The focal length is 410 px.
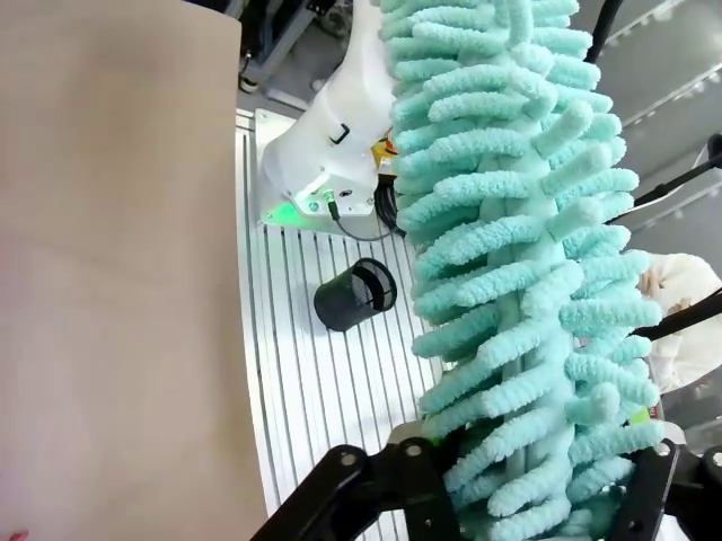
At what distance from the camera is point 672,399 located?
5.907ft

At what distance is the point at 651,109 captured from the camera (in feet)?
6.639

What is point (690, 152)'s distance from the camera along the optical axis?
1.858 meters

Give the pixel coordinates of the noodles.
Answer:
[531,337]

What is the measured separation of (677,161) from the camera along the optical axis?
1914 millimetres

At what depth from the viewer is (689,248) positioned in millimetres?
1826

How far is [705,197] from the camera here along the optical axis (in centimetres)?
178.3

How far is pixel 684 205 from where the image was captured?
6.125 ft

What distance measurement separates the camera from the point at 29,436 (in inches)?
7.01
